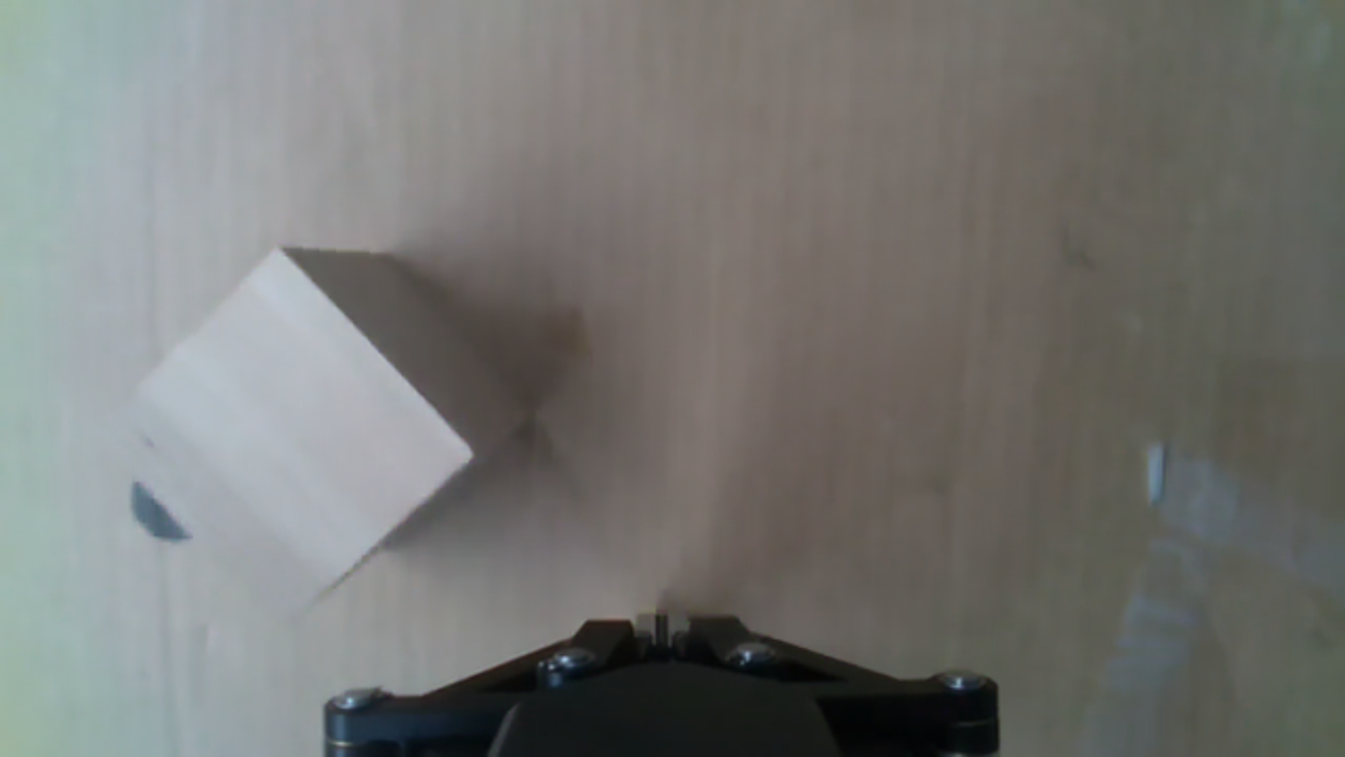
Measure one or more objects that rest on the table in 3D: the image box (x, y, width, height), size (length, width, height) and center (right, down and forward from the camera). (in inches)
1. wooden block: [130, 250, 395, 358]; [2.4, 2.3, 2.4]; [-3.1, 0.4, 9.1] in

